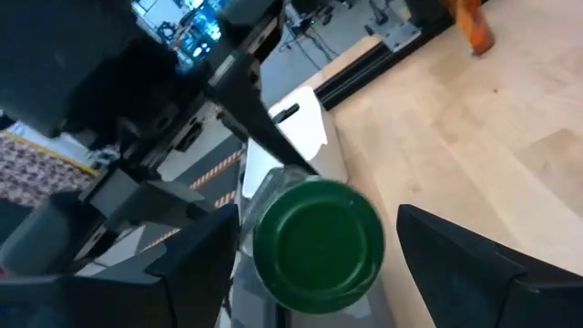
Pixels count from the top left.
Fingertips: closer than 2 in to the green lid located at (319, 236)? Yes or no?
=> Yes.
